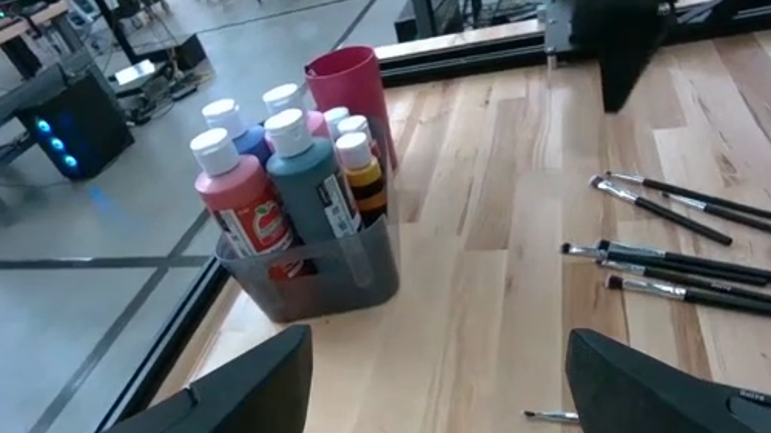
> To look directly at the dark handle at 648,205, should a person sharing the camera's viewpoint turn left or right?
Right.
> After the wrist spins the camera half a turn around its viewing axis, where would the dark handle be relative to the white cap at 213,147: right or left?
Left.
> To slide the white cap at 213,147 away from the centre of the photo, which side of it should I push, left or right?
Right.
